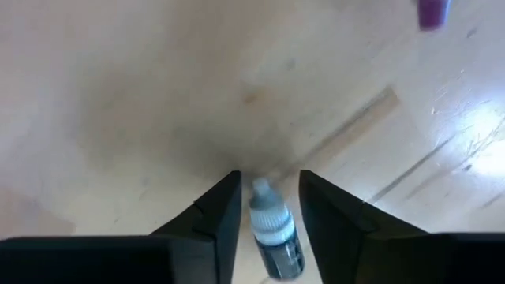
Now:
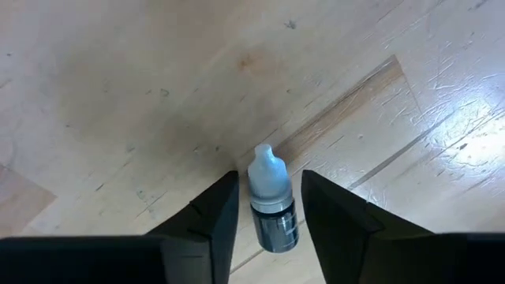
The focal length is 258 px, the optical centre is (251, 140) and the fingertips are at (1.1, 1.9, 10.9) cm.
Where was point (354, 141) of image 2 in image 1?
[358, 167]
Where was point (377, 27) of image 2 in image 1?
[372, 62]
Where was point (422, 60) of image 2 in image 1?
[417, 89]
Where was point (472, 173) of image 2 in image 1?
[481, 193]
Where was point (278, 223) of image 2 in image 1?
[283, 253]
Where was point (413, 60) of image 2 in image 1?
[408, 90]
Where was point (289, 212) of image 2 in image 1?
[292, 241]
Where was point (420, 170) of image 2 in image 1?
[426, 192]
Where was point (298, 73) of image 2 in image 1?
[299, 107]
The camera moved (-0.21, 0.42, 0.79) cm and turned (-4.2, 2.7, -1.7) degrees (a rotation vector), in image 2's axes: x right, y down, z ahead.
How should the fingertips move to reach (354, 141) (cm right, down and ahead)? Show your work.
Match in image 1: (358, 167)
Lens distortion: small
Corrected for the turn = (358, 167) rotated by (4.2, -2.7, 1.7) degrees = (343, 151)
Shift in x = 343 - 354 = -11 px
Pixels from centre = 343 - 251 = 92 px
Depth = (focal length × move right - pixels from centre × move ahead) / shift = (258 × (-0.21) - 92 × 0.79) / (-11) = (-54.18 - 72.68) / (-11) = -126.86 / (-11) = 11.5 cm
Right of the camera = (x - centre x) × depth / focal length = (354 - 251) × 11.5 / 258 = 4.6 cm
Down from the camera = (y - centre y) × depth / focal length = (141 - 140) × 11.5 / 258 = 0.0 cm
From the fingertips = (right, down, depth) - fingertips = (4.6, 0.0, 11.5) - (1.1, 1.9, 10.9) = (3.5, -1.9, 0.6) cm
Between the fingers? maybe
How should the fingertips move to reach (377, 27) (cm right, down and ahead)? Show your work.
Match in image 1: (372, 62)
Lens distortion: small
Corrected for the turn = (372, 62) rotated by (4.2, -2.7, 1.7) degrees = (363, 46)
Shift in y = 46 - 27 = 19 px
Pixels from centre = 46 - 140 = -94 px
Depth = (focal length × move down - pixels from centre × move ahead) / shift = (258 × 0.42 - (-94) × 0.79) / 19 = (108.36 - (-74.26)) / 19 = 182.62 / 19 = 9.6 cm
Right of the camera = (x - centre x) × depth / focal length = (377 - 251) × 9.6 / 258 = 4.7 cm
Down from the camera = (y - centre y) × depth / focal length = (27 - 140) × 9.6 / 258 = -4.2 cm
From the fingertips = (right, down, depth) - fingertips = (4.7, -4.2, 9.6) - (1.1, 1.9, 10.9) = (3.6, -6.1, -1.3) cm
Between the fingers? no
